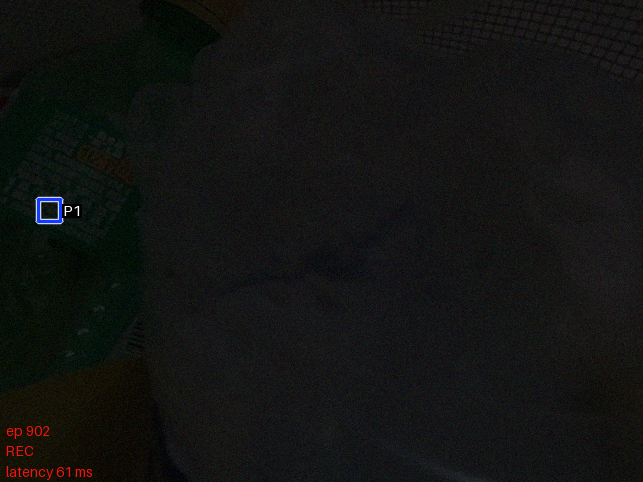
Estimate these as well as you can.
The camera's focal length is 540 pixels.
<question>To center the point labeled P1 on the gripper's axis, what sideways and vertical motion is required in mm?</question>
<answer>79 mm to the left, 7 mm up</answer>
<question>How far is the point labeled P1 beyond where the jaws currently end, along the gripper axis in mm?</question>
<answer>roughly 50 mm</answer>
